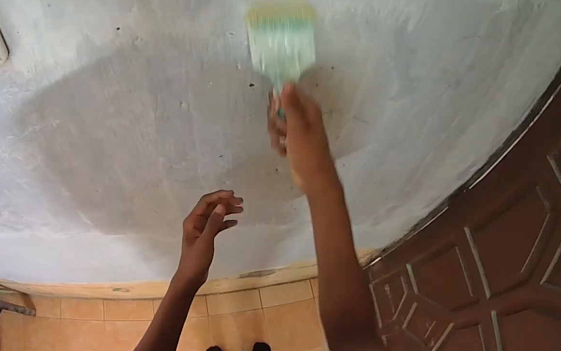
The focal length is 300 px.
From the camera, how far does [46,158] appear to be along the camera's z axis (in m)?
0.359

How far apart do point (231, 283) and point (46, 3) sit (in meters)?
1.321

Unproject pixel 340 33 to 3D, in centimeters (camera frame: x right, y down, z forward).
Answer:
(7.6, -16.5, 31.6)

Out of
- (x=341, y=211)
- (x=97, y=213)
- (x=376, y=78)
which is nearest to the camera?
(x=341, y=211)

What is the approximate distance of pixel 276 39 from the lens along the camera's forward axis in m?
0.285

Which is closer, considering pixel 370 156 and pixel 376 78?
pixel 376 78

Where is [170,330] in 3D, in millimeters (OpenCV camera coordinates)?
(-160, 243, 390)

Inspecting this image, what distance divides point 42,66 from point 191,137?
23.7 cm

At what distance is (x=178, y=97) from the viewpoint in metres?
0.344

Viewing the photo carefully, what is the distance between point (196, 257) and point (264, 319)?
1269mm

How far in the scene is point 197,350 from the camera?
131.3 cm

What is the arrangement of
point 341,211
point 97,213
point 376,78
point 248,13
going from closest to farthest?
point 248,13, point 341,211, point 376,78, point 97,213

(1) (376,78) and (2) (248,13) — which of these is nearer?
(2) (248,13)

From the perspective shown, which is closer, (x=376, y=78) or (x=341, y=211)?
(x=341, y=211)

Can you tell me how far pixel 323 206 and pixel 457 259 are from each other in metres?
0.847

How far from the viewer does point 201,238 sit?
1.307 feet

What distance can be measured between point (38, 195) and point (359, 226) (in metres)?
0.901

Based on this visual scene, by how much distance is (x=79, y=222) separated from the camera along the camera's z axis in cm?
55.1

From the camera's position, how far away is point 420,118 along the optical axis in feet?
1.679

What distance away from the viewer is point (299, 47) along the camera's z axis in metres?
0.296

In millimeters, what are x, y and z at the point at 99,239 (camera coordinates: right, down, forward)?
(-452, 170, 638)

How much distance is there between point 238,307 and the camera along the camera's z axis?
1.474m

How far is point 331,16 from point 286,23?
2.29 inches
